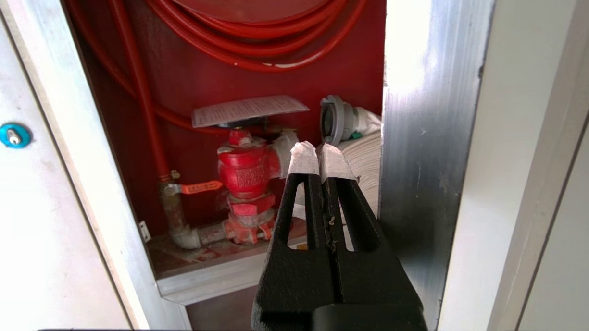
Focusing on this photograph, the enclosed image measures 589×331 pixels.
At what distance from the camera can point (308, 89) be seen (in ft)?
2.275

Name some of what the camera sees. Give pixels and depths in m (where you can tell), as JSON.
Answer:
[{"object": "door", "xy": [427, 151]}, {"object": "grey coupling", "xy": [336, 120], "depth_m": 0.616}]

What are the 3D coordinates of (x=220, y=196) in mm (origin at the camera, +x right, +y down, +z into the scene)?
(-172, 72, 720)

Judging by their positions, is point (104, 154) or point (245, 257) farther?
point (245, 257)

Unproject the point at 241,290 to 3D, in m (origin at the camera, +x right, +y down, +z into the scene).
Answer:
(-0.109, 0.255, 0.631)

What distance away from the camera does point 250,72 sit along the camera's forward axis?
64.6cm

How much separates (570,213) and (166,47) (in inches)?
27.51

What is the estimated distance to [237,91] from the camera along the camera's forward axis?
25.66 inches

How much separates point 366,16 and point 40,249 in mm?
893

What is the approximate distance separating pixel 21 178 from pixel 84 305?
0.356 meters

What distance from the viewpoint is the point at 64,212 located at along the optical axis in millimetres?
679

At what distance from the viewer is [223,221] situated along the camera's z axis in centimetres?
66.2

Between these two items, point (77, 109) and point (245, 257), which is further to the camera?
point (245, 257)

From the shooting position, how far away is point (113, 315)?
0.804m

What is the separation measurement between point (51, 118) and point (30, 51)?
12.9 cm

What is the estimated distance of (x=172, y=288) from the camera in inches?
22.80

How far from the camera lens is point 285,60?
601mm

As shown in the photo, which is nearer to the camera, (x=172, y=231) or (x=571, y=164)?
(x=571, y=164)
